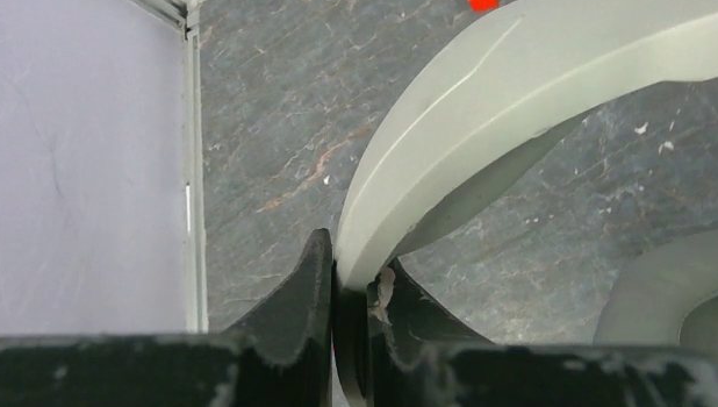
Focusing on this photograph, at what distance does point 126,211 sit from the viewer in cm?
63.6

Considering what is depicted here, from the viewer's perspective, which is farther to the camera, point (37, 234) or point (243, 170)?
point (243, 170)

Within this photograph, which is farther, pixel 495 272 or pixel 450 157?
pixel 495 272

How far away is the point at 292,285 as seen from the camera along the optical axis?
10.5cm

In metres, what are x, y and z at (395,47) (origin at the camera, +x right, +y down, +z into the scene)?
(0.041, -0.176, 0.556)

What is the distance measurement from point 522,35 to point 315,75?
0.540 m

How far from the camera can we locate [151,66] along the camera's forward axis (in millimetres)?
722

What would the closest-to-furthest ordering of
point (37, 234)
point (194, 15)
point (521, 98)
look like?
point (521, 98) → point (37, 234) → point (194, 15)

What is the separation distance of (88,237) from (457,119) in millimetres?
601

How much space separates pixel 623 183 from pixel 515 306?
0.142 m

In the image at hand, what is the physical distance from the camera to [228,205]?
62.8 centimetres

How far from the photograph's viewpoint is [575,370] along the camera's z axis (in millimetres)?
33

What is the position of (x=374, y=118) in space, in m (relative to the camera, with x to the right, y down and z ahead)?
(0.017, -0.095, 0.552)

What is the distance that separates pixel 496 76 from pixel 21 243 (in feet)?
1.881

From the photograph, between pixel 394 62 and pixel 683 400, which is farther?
pixel 394 62

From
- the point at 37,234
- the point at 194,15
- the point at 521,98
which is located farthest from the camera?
the point at 194,15

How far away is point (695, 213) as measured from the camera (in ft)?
1.320

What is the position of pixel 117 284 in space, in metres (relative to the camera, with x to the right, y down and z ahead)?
(-0.291, 0.097, 0.608)

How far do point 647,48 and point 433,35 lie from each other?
495mm

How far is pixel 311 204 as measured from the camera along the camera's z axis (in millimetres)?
572

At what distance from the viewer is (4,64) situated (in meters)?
0.530

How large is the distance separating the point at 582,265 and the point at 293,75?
1.286ft

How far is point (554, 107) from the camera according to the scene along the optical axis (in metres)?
0.077
